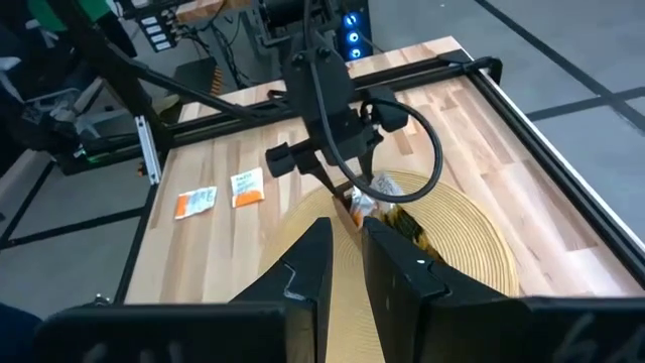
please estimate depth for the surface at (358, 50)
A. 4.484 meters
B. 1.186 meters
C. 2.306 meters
C.
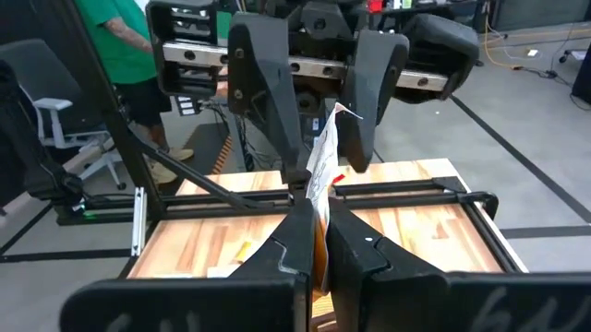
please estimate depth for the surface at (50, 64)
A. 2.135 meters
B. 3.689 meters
A.
